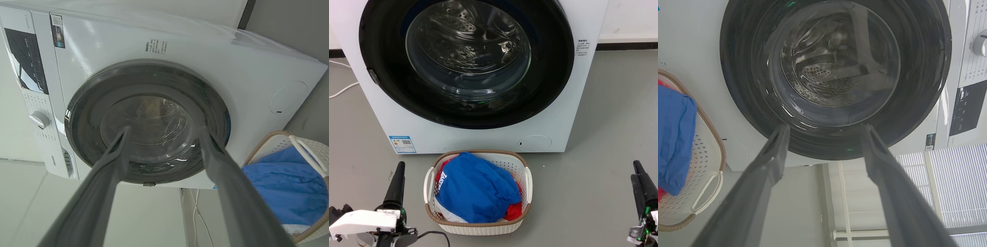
Seen from the camera, the door at x=739, y=64 lies at a depth of 409 millimeters.
Seen from the camera, the spot at x=823, y=25 lies at a depth of 403 millimeters.
Seen from the camera, the spot at x=822, y=229 lies at a depth of 1741 millimeters.
Seen from the camera, the spot at x=702, y=27 lies at a depth of 394 millimeters.
